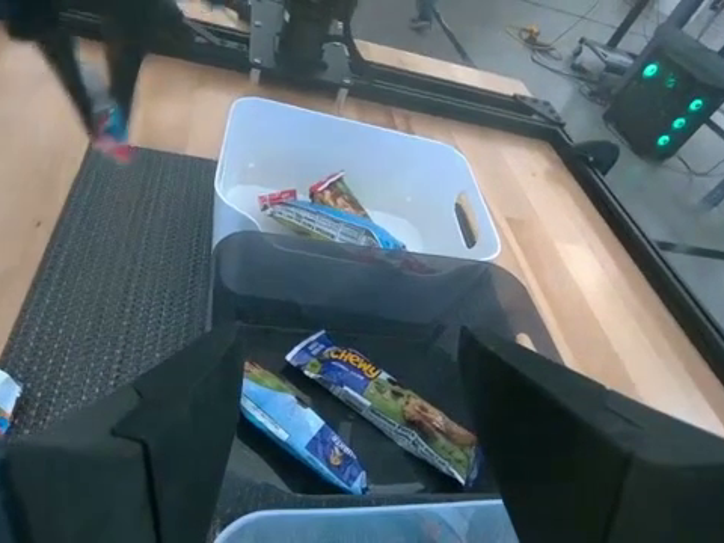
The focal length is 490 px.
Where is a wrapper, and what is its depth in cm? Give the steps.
Location: (337, 367)
Opposite edges: (303, 343), (478, 469)
Span in the image = √((478 − 303)² + (469 − 343)²) = 216 px
Physical span ≈ 12.7 cm
Depth = focal length × physical span / span in the image = 490 × 12.7 / 216 = 28.8 cm
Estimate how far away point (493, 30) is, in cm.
417.2
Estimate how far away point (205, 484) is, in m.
0.080
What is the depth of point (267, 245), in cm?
29.8
